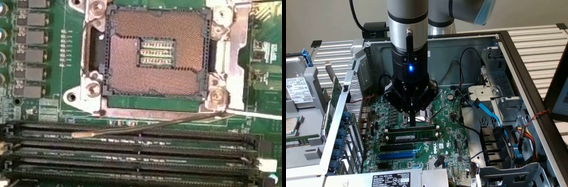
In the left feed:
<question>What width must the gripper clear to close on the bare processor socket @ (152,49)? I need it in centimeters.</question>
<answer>5.7 cm, roughly.</answer>
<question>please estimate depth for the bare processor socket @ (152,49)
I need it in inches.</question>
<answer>It's roughly 8.5 in from the lens.</answer>
